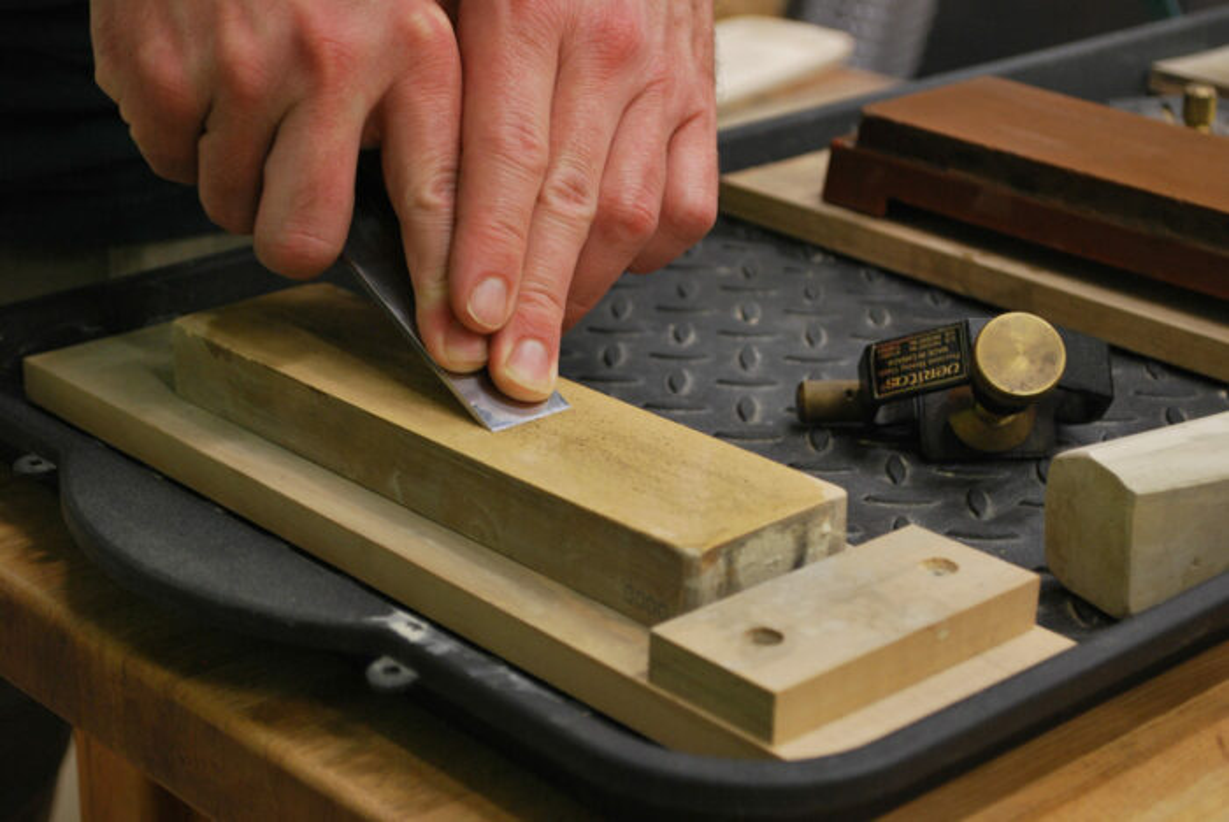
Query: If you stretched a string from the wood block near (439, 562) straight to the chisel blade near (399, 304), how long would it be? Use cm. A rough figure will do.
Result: My estimate is 9 cm.
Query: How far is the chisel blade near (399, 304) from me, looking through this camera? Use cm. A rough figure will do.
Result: It's 60 cm away.
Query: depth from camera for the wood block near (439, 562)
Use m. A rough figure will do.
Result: It's 0.54 m away.
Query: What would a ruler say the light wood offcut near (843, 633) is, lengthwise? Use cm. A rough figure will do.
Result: It's about 9 cm long.
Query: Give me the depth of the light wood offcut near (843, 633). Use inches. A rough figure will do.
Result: Depth: 19 in.
